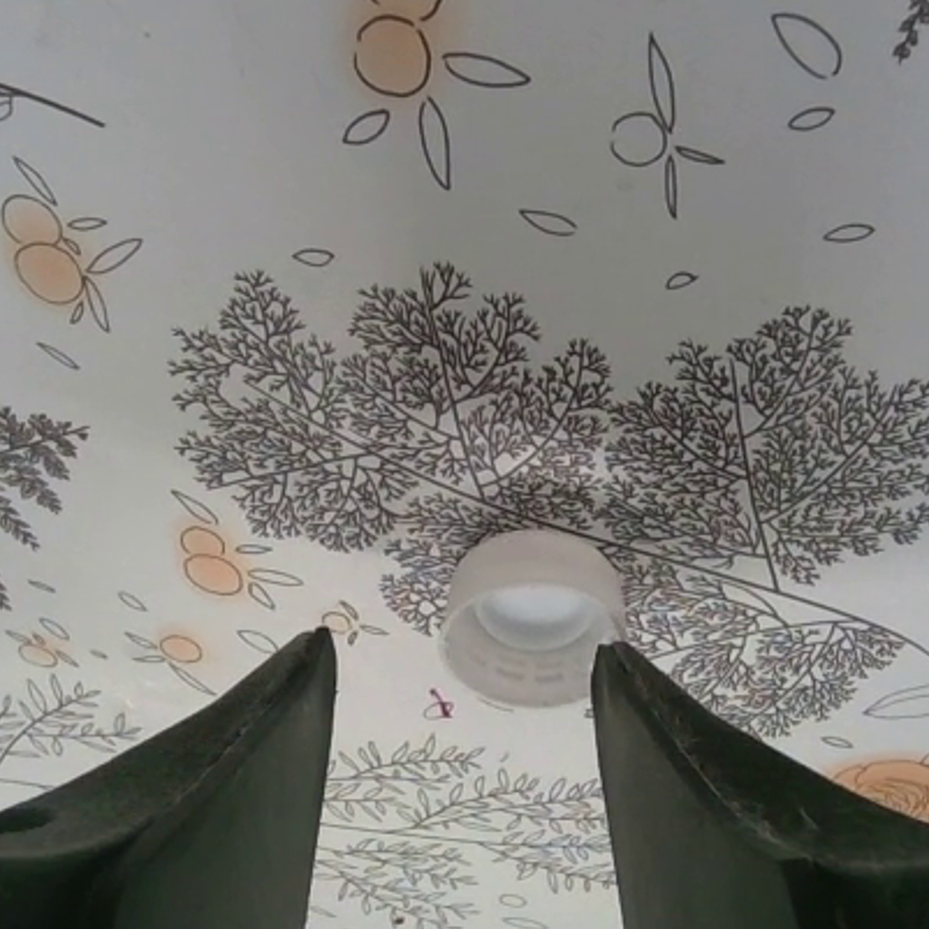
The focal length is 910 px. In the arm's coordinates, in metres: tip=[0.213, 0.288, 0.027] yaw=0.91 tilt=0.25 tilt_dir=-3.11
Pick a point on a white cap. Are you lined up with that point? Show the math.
White cap: at (531, 612)
Spot straight below the gripper: (471, 615)
Offset right in the picture: about 0.009 m
Offset up in the picture: about 0.001 m
Picture right, in the arm's axes = (cos(yaw), sin(yaw)) = (cos(0.91), sin(0.91)) = (0.614, 0.790)
Picture up, in the arm's axes = (-sin(yaw), cos(yaw)) = (-0.790, 0.614)
Move = offset right * picture right + offset up * picture up = 0.009 * (0.614, 0.790) + 0.001 * (-0.790, 0.614) = (0.005, 0.008) m
Goal = tip + move = (0.213, 0.288) + (0.005, 0.008) = (0.218, 0.296) m
Length of the move = sqrt(0.005^2 + 0.008^2) = 0.009 m
Lined up (within 0.02 m)? 0.009 < 0.02, so yes
